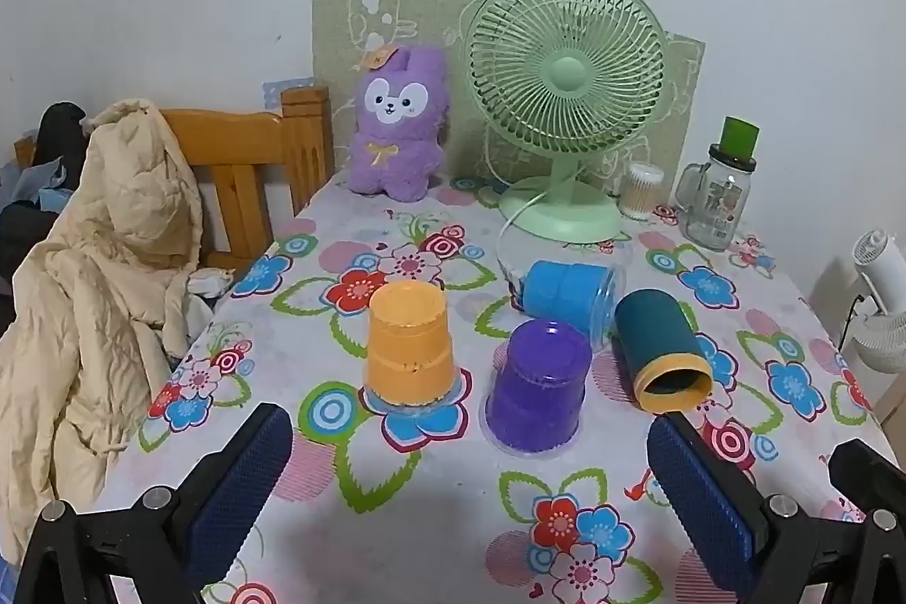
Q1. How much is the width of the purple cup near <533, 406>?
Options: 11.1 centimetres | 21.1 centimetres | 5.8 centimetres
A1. 5.8 centimetres

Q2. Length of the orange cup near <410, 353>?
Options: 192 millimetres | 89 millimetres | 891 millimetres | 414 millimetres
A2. 89 millimetres

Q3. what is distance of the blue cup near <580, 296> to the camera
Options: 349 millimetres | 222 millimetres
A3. 349 millimetres

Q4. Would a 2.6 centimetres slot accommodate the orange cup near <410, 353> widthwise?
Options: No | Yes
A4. No

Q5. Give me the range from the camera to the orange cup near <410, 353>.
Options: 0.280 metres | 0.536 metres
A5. 0.280 metres

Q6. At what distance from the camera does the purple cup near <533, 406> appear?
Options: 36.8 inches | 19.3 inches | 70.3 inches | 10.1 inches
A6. 10.1 inches

